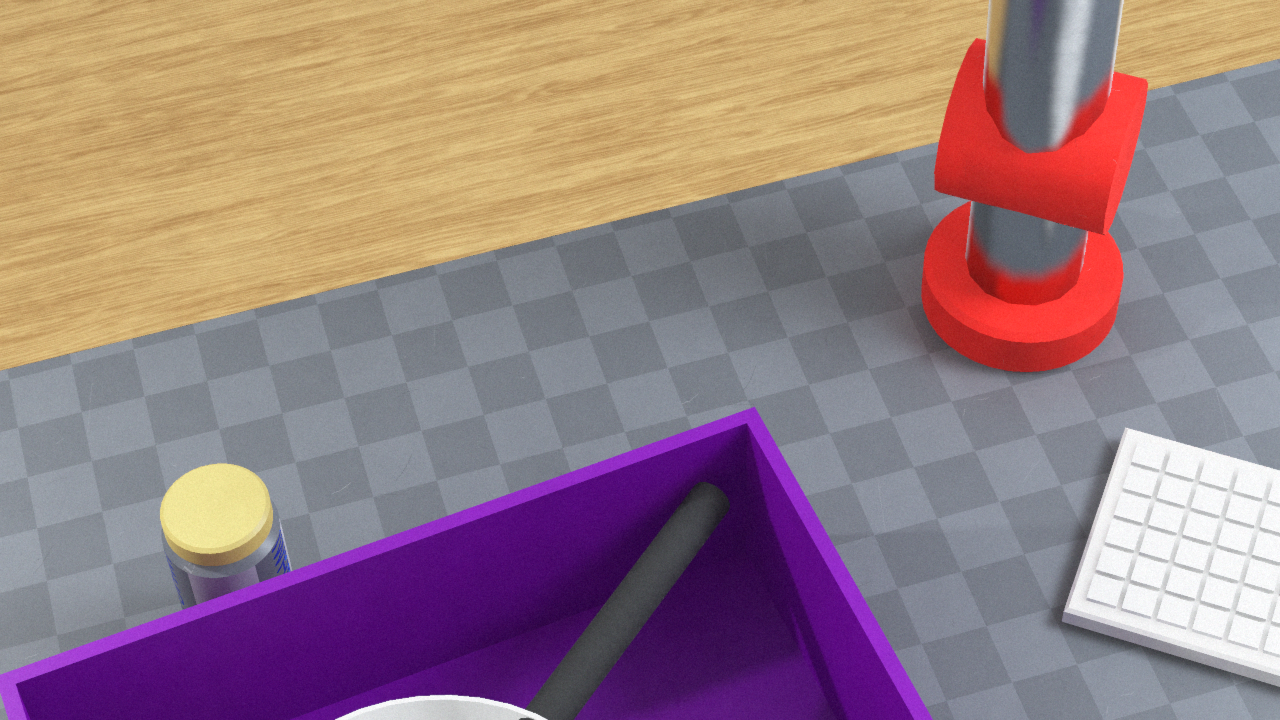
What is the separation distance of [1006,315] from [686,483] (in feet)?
0.797

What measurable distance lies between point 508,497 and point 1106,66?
14.93 inches

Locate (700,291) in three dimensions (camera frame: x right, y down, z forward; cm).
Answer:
(3.6, -4.1, 152.8)

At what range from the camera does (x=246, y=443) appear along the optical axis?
146.7 cm

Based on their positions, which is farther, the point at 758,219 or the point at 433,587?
the point at 758,219

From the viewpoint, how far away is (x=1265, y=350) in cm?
148.9

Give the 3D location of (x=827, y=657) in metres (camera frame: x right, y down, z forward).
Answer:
(0.096, 0.152, 1.318)

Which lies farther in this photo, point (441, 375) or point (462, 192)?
point (462, 192)

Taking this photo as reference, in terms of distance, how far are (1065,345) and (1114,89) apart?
0.546ft

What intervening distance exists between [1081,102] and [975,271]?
167 mm

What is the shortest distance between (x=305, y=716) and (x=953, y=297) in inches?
17.22

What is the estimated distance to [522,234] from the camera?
2523 millimetres

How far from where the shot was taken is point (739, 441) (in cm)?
132.6

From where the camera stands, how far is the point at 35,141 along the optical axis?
2.619m

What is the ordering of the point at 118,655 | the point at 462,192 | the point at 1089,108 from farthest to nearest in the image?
the point at 462,192 > the point at 1089,108 > the point at 118,655

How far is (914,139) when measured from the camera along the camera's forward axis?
2.587 m

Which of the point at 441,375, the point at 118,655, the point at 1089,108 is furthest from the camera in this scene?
the point at 441,375

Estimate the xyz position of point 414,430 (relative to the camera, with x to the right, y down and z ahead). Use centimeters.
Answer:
(-12.9, 4.0, 147.0)

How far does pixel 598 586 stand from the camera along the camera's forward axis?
4.509ft

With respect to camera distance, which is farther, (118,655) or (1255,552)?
(1255,552)

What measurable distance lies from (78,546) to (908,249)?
1.692 ft

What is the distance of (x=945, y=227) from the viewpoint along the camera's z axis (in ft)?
4.947

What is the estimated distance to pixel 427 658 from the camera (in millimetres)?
1360
